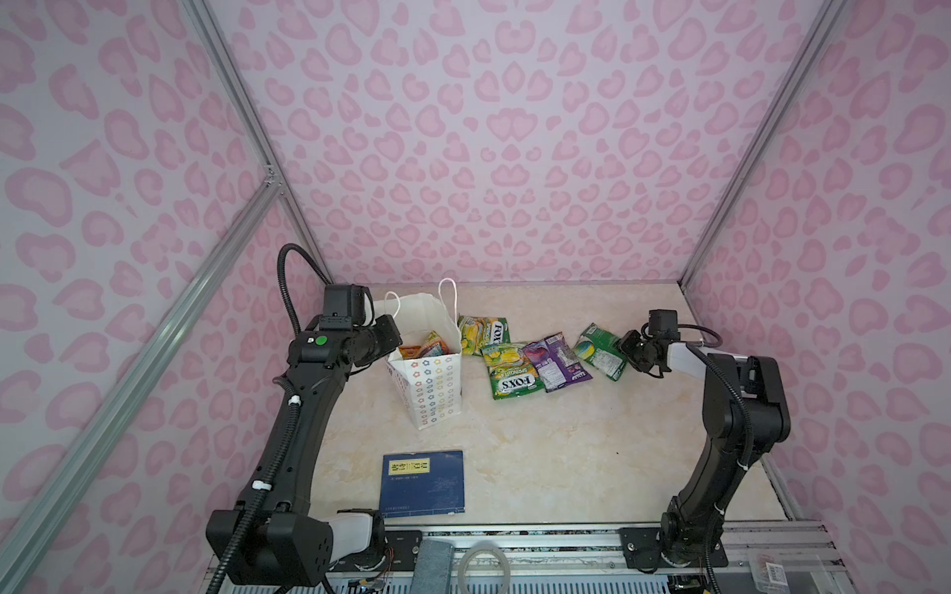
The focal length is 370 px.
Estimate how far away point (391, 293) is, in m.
0.731
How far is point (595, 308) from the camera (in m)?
1.174
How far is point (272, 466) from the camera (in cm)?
41.2
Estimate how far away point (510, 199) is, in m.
1.033
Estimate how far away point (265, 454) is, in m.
0.425
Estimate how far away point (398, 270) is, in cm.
121.7
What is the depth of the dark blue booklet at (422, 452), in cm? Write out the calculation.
Real span ≈ 18.3 cm
Edge pixels: (383, 454), (462, 451)
Span in the image = sqrt((462 - 383)^2 + (454 - 451)^2) = 79 px
Depth = focal length * real span / span in the image = 370 * 18.3 / 79 = 85.7 cm
